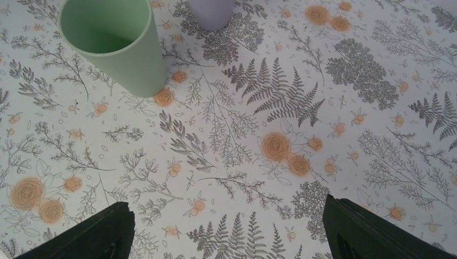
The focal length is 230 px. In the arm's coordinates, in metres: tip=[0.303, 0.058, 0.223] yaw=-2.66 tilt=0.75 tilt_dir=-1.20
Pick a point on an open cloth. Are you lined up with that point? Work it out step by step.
Open cloth: at (345, 108)
Where the gripper would land if lowered straight down: (220, 206)
Gap right in the picture ~ 0.184 m
Gap up in the picture ~ 0.138 m
Picture right, in the arm's axes = (cos(yaw), sin(yaw)) = (cos(-2.66), sin(-2.66)) = (-0.886, -0.463)
Picture up, in the arm's axes = (-sin(yaw), cos(yaw)) = (0.463, -0.886)
Move = gap right * picture right + gap up * picture up = 0.184 * (-0.886, -0.463) + 0.138 * (0.463, -0.886) = (-0.099, -0.207) m
Target = tip + move = (0.303, 0.058) + (-0.099, -0.207) = (0.204, -0.149) m
Length of the move = sqrt((-0.099)**2 + (-0.207)**2) = 0.229 m
Lined up (within 0.02 m)? 0.229 >= 0.02, so no
